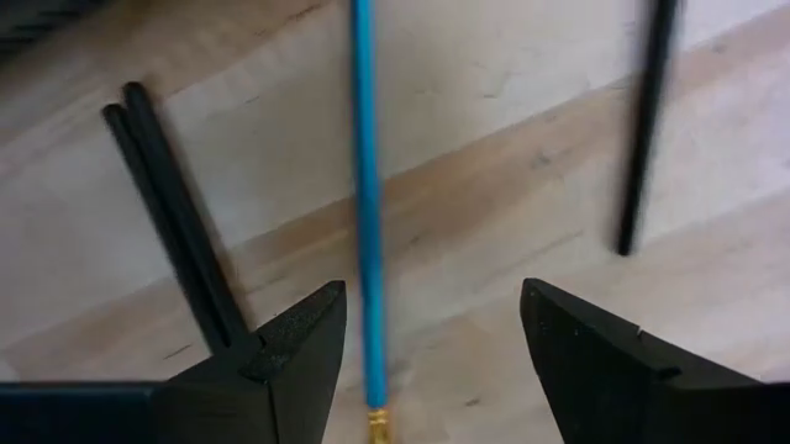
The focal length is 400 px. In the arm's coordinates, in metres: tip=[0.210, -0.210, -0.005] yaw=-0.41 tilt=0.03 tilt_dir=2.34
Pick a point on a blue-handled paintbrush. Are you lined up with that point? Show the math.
Blue-handled paintbrush: at (365, 210)
Going straight down, the gripper lands at: (433, 279)
Gap right in the picture: about -0.019 m
Gap up in the picture: about 0.021 m
Picture right, in the arm's axes = (cos(yaw), sin(yaw)) = (cos(-0.41), sin(-0.41)) = (0.917, -0.399)
Picture up, in the arm's axes = (-sin(yaw), cos(yaw)) = (0.399, 0.917)
Move = gap right * picture right + gap up * picture up = -0.019 * (0.917, -0.399) + 0.021 * (0.399, 0.917) = (-0.009, 0.027) m
Target = tip + move = (0.210, -0.210) + (-0.009, 0.027) = (0.201, -0.183) m
Distance to move = sqrt((-0.009)^2 + 0.027^2) = 0.028 m
Lined up (within 0.02 m)? 0.028 >= 0.02, so no
